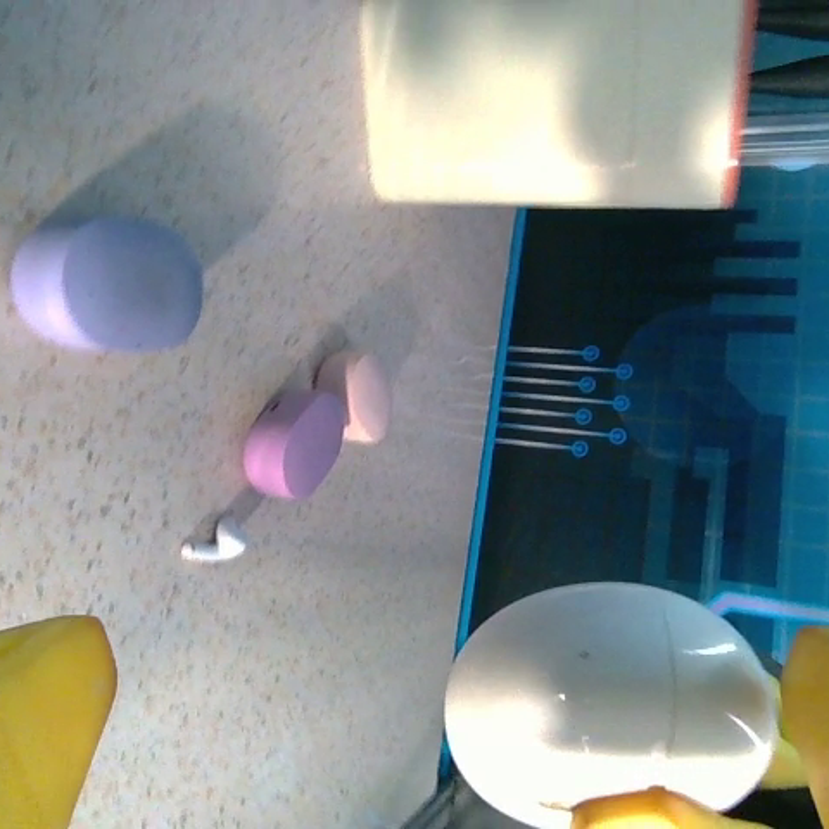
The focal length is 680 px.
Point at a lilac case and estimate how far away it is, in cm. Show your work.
Pixel: (292, 448)
Edges: (284, 498), (302, 391)
Size in the image = sqrt((302 - 284)**2 + (498 - 391)**2) = 109 px
Physical size ~ 5.1 cm
Distance = focal length * physical size / size in the image = 680 * 5.1 / 109 = 31.8 cm
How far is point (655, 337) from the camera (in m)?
0.75
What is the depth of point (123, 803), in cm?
25.1
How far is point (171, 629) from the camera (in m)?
0.27
